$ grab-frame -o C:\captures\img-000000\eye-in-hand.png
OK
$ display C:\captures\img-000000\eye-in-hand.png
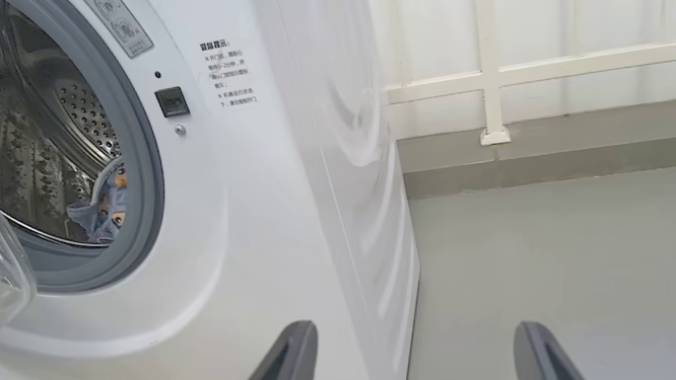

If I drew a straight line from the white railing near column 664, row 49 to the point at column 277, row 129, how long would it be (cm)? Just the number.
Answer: 101.1
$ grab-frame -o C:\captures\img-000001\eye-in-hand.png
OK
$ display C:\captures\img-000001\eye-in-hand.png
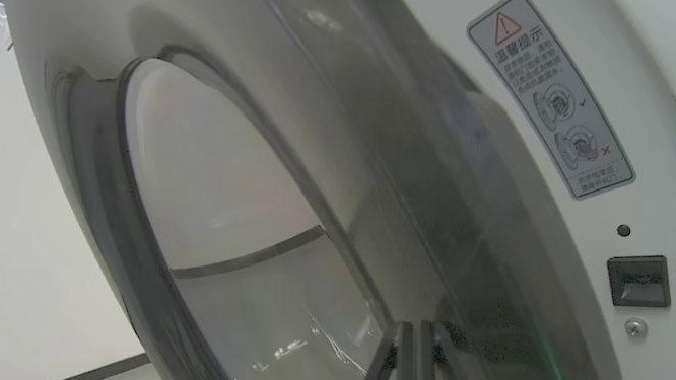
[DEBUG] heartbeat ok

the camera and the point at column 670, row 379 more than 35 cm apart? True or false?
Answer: false
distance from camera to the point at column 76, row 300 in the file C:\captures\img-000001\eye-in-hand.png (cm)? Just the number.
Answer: 135.6
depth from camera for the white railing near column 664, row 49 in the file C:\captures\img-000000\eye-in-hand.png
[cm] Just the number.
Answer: 101.8
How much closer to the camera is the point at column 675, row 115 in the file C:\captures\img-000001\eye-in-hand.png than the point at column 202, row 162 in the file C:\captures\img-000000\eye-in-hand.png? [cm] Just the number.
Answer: 30.2
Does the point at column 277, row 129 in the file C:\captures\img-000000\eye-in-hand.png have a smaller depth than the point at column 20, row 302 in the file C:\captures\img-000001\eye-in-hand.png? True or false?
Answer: true
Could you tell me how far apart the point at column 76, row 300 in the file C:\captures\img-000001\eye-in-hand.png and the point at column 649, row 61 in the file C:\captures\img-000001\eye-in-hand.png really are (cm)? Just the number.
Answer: 148.6
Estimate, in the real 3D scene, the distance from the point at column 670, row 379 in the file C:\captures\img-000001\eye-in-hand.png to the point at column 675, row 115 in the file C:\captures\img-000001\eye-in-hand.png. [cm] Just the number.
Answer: 9.7
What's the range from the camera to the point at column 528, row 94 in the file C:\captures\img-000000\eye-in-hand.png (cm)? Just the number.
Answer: 120.7
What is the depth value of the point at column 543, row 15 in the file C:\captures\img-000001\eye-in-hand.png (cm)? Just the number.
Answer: 14.9
